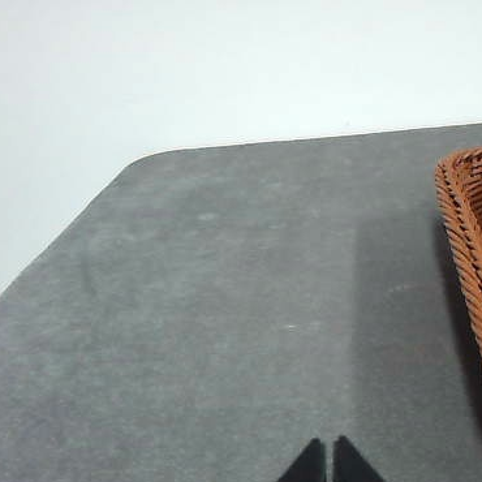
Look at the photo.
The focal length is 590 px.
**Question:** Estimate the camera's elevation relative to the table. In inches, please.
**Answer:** 8.1 inches

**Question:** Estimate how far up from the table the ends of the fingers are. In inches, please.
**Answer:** 4.5 inches

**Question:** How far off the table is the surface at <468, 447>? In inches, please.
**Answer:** 0.0 inches

